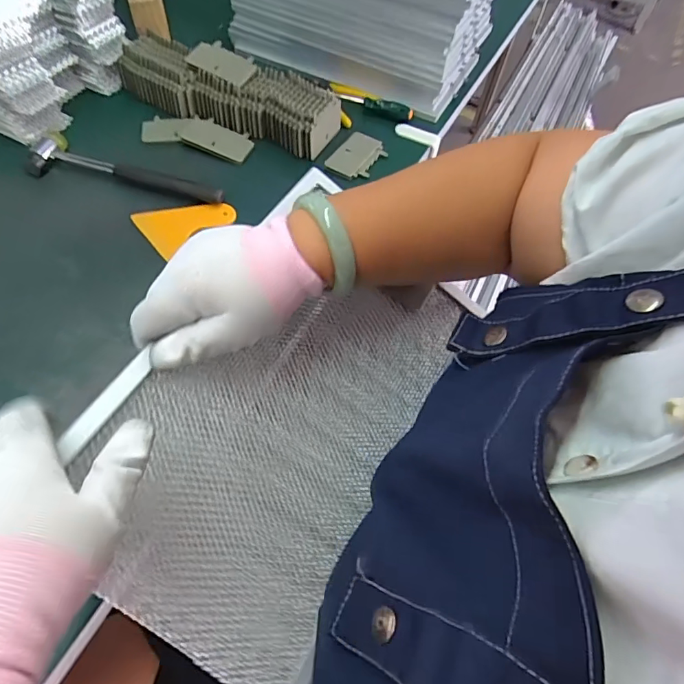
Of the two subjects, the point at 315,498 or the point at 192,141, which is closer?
the point at 315,498

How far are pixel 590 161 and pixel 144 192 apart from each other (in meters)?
0.463

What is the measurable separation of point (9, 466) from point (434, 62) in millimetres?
652

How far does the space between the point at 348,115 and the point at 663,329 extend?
0.558 m

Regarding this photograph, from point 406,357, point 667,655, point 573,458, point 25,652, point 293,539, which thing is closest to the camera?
point 667,655

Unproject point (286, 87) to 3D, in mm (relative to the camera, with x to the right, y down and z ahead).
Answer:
(-72, -324, 612)

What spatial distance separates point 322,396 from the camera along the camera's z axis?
1.203ft

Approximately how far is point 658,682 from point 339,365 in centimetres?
26.3

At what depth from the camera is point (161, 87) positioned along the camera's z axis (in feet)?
2.018

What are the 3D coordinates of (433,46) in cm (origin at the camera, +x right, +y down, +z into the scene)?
(11.6, -38.1, 62.3)

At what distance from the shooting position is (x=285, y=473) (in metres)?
0.342

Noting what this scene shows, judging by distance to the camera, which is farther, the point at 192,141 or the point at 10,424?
the point at 192,141

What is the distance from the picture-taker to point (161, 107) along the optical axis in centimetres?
64.2

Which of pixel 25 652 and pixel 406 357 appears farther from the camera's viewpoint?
pixel 406 357

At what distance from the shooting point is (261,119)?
0.608 metres

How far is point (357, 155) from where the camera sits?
621mm

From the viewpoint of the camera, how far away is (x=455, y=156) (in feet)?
1.116

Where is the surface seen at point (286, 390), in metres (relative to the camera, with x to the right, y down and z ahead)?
(-0.042, 0.035, 0.358)

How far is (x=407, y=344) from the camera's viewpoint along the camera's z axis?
403 millimetres

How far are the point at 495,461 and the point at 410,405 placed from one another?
0.190 m

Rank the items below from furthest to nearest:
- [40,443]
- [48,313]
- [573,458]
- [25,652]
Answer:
1. [48,313]
2. [40,443]
3. [573,458]
4. [25,652]

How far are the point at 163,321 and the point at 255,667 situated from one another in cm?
21.3

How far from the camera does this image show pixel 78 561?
7.71 inches
